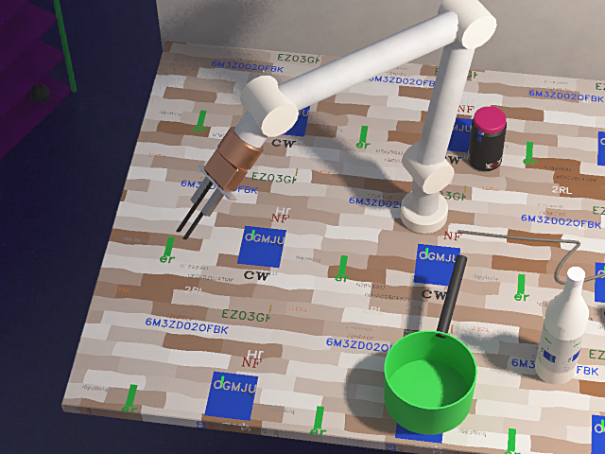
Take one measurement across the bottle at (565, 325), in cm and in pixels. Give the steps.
Real span ≈ 7.4 cm
Endpoints: (543, 321), (584, 329)
Span in the image = sqrt((584 - 543)^2 + (329 - 321)^2) = 42 px
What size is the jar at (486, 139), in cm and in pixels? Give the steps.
Real span ≈ 14.3 cm
Endpoints: (482, 171), (491, 106)
Span in the image = sqrt((491 - 482)^2 + (171 - 106)^2) = 66 px
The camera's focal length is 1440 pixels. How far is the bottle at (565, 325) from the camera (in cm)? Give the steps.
Distance from the camera = focal length * real span / span in the image = 1440 * 7.4 / 42 = 253.7 cm
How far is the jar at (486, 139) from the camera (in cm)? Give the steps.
Distance from the camera = focal length * real span / span in the image = 1440 * 14.3 / 66 = 312.0 cm
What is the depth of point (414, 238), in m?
2.932
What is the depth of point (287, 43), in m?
3.251
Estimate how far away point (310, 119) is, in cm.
314.1
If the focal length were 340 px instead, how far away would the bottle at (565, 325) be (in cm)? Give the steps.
Distance from the camera = focal length * real span / span in the image = 340 * 7.4 / 42 = 59.9 cm
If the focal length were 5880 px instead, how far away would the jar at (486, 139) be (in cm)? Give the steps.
Distance from the camera = focal length * real span / span in the image = 5880 * 14.3 / 66 = 1274.0 cm
